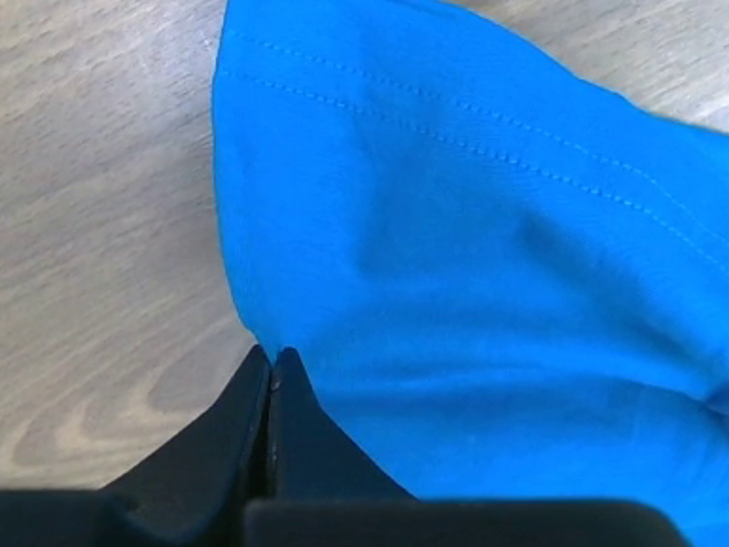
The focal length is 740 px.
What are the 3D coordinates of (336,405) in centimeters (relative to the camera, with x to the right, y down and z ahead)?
(-0.7, 3.4, 19.0)

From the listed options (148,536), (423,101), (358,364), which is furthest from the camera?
(358,364)

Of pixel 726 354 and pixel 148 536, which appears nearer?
pixel 148 536

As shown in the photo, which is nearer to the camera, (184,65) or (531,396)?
(184,65)

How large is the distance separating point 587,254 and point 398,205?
4.4 cm

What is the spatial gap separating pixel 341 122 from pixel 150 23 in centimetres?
4.7

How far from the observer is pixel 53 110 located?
16.5 centimetres

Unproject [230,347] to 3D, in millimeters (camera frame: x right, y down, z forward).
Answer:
(-35, 19, 189)

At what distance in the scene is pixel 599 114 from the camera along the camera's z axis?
166 millimetres

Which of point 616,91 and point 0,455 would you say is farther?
point 0,455

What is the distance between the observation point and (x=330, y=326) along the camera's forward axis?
0.181 metres

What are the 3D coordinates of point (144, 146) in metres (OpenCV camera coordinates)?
(-0.051, -0.030, 0.169)

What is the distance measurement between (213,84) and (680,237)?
10.9cm

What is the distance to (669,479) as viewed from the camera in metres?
0.195

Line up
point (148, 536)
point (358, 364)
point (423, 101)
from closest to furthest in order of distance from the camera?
1. point (148, 536)
2. point (423, 101)
3. point (358, 364)

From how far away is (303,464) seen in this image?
0.283ft

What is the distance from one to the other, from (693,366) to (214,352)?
116 millimetres

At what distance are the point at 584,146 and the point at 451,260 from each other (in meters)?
0.038

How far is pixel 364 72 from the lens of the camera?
0.531ft

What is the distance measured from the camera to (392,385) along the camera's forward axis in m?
0.188

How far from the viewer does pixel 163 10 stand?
15.8cm

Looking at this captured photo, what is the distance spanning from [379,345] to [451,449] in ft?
0.118

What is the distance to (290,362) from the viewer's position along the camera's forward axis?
13.4 centimetres
